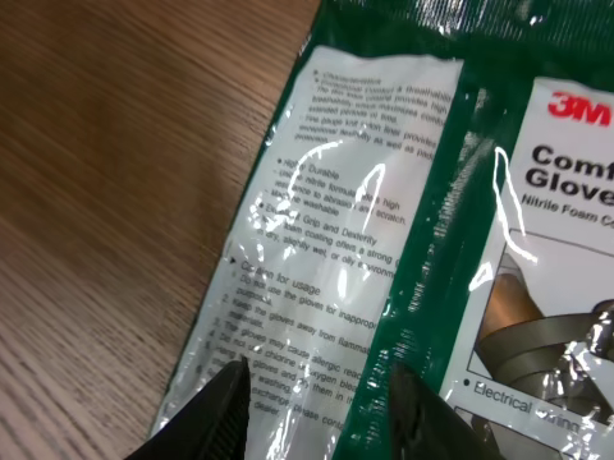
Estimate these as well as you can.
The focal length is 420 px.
> depth from camera for the surface at (287, 270)
Use meters. Round it. Reply in plain English.
The camera is 0.13 m from the surface at (287, 270).
> Where in the image can you see a glove packet?
(426, 230)
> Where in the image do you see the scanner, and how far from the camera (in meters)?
I can't see the scanner here.
